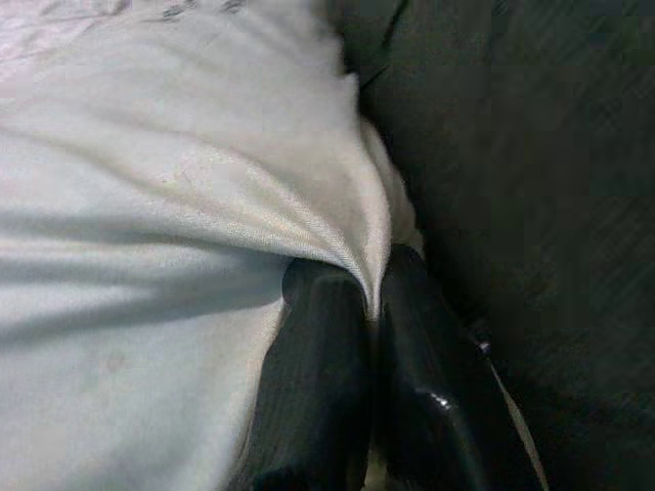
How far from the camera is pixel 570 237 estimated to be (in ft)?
0.46

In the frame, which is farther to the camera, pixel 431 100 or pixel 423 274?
pixel 431 100

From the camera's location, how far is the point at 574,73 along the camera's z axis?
0.14 m

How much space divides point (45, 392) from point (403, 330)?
0.08m

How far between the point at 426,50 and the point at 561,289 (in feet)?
0.53

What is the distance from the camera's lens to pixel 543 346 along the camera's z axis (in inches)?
5.94

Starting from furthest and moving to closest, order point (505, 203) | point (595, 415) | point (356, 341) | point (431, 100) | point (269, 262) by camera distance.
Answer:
point (431, 100) > point (505, 203) > point (595, 415) > point (269, 262) > point (356, 341)

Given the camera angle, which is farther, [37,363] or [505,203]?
[505,203]

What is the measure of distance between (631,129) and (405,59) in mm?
175

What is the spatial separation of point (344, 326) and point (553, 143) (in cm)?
12.1

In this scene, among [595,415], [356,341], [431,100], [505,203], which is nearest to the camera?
[356,341]

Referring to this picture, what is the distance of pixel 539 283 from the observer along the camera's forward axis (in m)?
0.15

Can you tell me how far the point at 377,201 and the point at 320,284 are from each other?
0.03 meters

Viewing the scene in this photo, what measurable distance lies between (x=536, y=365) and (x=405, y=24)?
0.22 meters

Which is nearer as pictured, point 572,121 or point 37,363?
point 37,363

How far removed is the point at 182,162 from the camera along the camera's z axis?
4.33 inches

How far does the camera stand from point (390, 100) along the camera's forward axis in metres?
0.29

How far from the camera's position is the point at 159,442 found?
0.09m

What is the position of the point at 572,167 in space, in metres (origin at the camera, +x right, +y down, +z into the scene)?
(0.082, -0.024, 0.138)

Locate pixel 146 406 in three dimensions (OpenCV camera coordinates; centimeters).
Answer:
(-3.9, 3.6, 8.9)

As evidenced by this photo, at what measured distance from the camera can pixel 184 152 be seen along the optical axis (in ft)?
0.37

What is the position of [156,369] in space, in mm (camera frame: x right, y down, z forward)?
(-39, 29, 94)

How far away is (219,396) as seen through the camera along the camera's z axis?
88mm
